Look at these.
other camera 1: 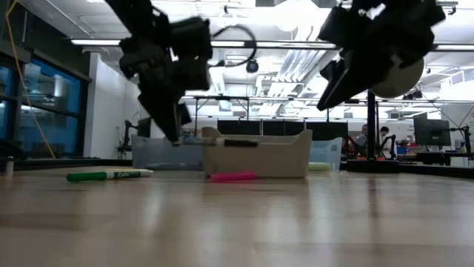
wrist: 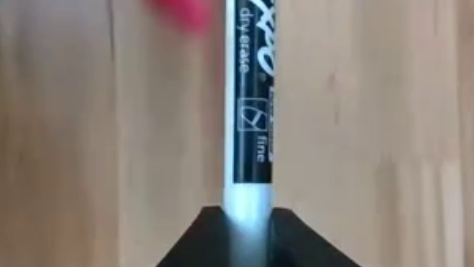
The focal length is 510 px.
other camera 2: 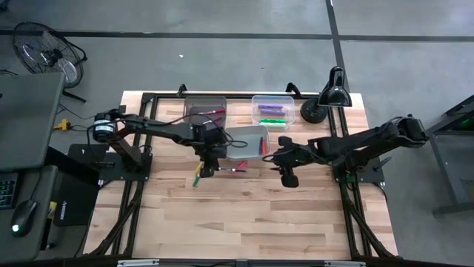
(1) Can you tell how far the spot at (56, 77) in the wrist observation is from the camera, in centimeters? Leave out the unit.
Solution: 14.3
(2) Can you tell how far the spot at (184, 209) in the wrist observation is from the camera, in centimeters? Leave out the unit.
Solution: 15.5
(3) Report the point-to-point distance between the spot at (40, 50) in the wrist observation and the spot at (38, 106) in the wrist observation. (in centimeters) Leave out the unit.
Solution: 1.6
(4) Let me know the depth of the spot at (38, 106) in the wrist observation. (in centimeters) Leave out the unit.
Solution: 14.0
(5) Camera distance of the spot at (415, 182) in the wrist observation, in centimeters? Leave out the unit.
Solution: 19.0
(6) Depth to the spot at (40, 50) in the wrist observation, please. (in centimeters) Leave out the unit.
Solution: 14.1
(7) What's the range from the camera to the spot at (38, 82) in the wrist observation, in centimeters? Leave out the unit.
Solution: 14.1
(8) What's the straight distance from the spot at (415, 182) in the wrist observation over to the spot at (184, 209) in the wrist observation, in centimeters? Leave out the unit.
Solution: 8.8
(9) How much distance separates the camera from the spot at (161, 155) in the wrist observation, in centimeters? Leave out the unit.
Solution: 15.3
